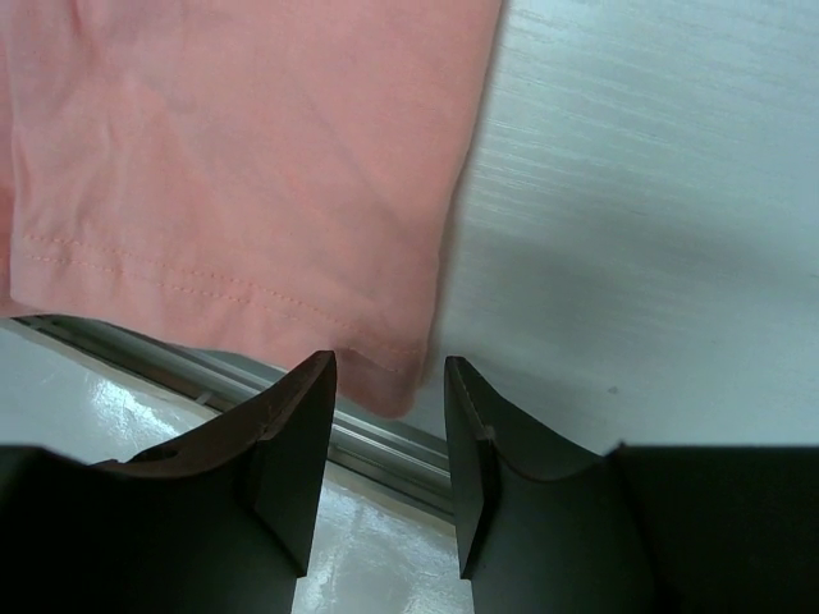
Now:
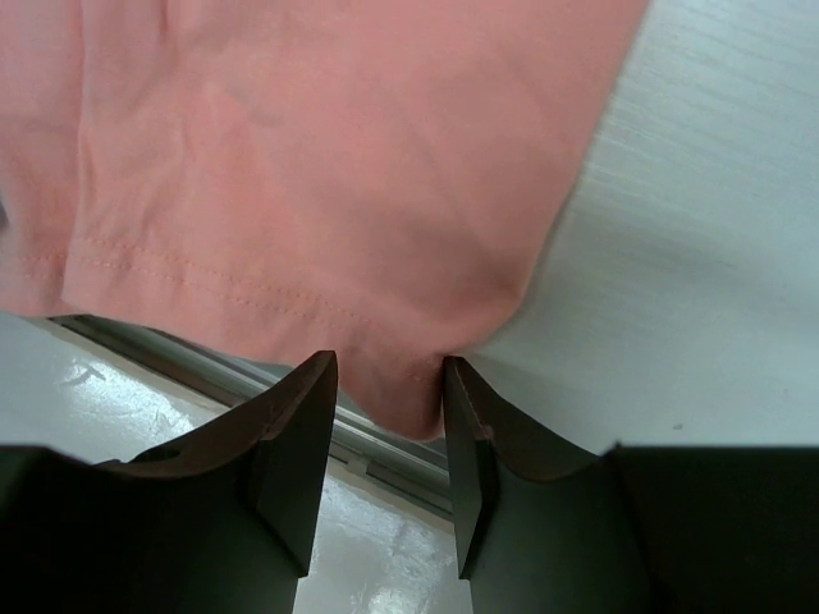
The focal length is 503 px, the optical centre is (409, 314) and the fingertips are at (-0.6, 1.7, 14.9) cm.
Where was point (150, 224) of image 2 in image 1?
[85, 218]
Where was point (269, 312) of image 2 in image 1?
[204, 298]
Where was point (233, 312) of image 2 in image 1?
[170, 299]
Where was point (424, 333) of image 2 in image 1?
[353, 309]
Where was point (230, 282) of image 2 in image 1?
[164, 269]
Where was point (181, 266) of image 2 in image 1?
[118, 257]
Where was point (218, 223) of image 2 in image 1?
[146, 212]
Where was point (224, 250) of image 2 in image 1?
[157, 238]
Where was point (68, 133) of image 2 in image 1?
[6, 137]
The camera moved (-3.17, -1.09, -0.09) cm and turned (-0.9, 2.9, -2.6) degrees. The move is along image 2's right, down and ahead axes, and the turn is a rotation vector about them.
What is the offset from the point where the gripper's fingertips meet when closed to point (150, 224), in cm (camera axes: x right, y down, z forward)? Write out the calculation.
Same point in image 1: (85, 218)
Lens distortion: small
Corrected for the turn = (85, 218) rotated by (0.9, -2.9, 2.6) degrees = (52, 191)
Shift in x = 52 − 150 = -98 px
Pixels from centre = 52 − 409 = -357 px
Depth = (focal length × move right − pixels from centre × move ahead) ÷ shift = (503 × (-3.17) − (-357) × (-0.09)) ÷ (-98) = (-1594.51 − 32.13) ÷ (-98) = -1626.64 ÷ (-98) = 16.6 cm
Right of the camera = (x − centre x) × depth ÷ focal length = (150 − 409) × 16.6 ÷ 503 = -8.5 cm
Down from the camera = (y − centre y) × depth ÷ focal length = (224 − 314) × 16.6 ÷ 503 = -3.0 cm
Offset = (right, down, depth) − fingertips = (-8.5, -3.0, 16.6) − (-0.6, 1.7, 14.9) = (-7.9, -4.7, 1.7) cm
Would the fingertips close on that exact spot? no
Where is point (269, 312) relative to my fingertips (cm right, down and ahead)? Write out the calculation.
Same point in image 1: (204, 298)
Lens distortion: small
Corrected for the turn = (204, 298) rotated by (0.9, -2.9, 2.6) degrees = (175, 280)
Shift in x = 175 − 269 = -94 px
Pixels from centre = 175 − 409 = -234 px
Depth = (focal length × move right − pixels from centre × move ahead) ÷ shift = (503 × (-3.17) − (-234) × (-0.09)) ÷ (-94) = (-1594.51 − 21.06) ÷ (-94) = -1615.57 ÷ (-94) = 17.2 cm
Right of the camera = (x − centre x) × depth ÷ focal length = (269 − 409) × 17.2 ÷ 503 = -4.8 cm
Down from the camera = (y − centre y) × depth ÷ focal length = (312 − 314) × 17.2 ÷ 503 = -0.1 cm
Offset = (right, down, depth) − fingertips = (-4.8, -0.1, 17.2) − (-0.6, 1.7, 14.9) = (-4.2, -1.8, 2.3) cm
Would the fingertips close on that exact spot? no
